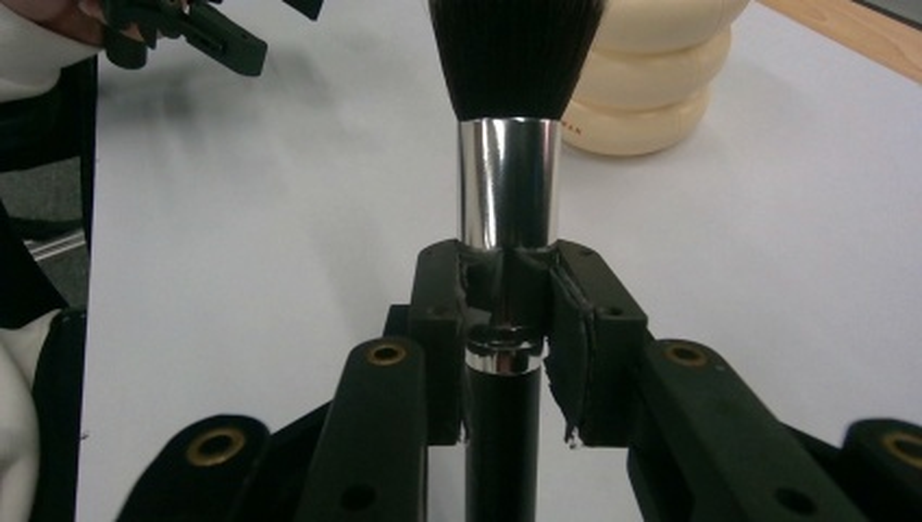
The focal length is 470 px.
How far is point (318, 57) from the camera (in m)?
0.37
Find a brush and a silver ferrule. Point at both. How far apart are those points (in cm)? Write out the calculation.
Brush: pixel (514, 42), depth ≈ 8.0 cm
Silver ferrule: pixel (509, 146), depth ≈ 8.9 cm
Offset in the image plane ≈ 1.6 cm
Depth offset = 8.9 - 8.0 = 0.9 cm
Straight-line distance = √(offset in the image plane² + depth offset²) = √(1.6² + 0.9²) = 1.8 cm
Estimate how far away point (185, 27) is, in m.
0.24
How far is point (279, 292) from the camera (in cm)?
24.1
